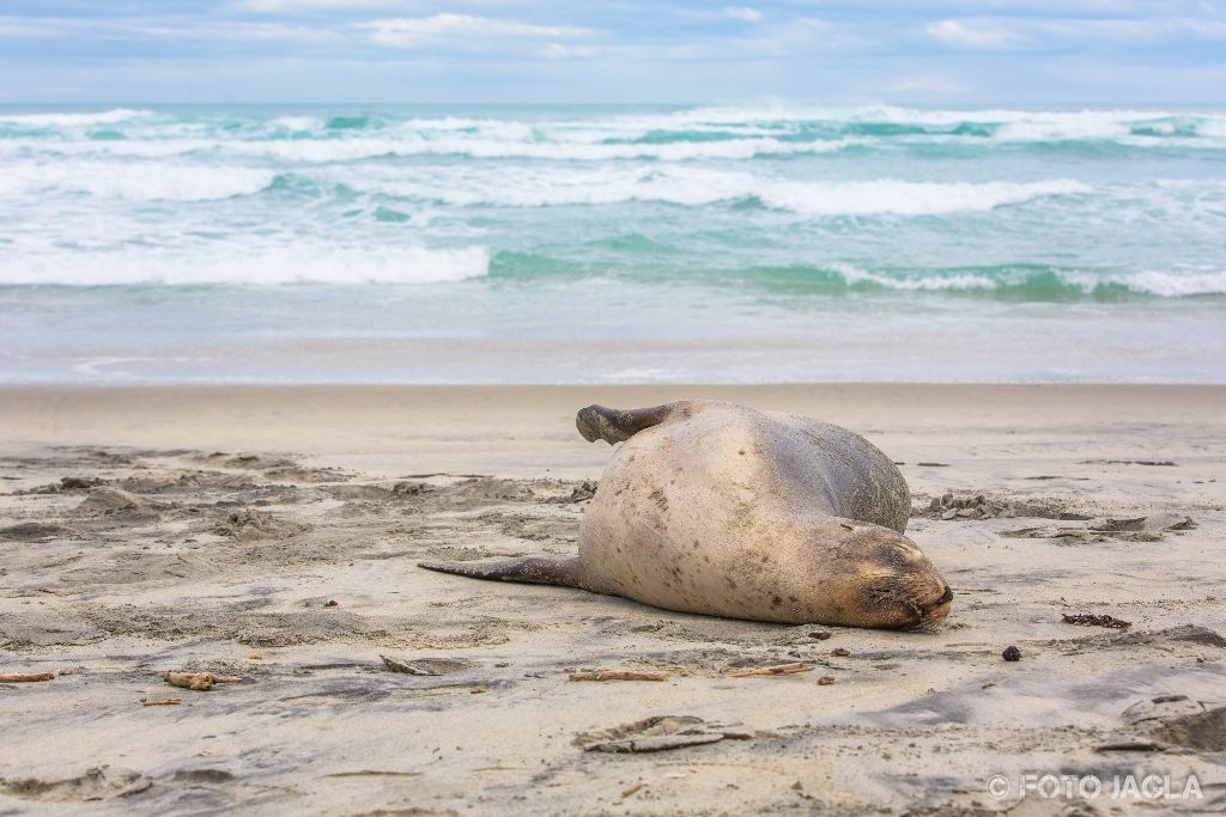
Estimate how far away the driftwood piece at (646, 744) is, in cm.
298.4
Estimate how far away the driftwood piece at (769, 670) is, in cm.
355.5
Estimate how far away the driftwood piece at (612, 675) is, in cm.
353.9
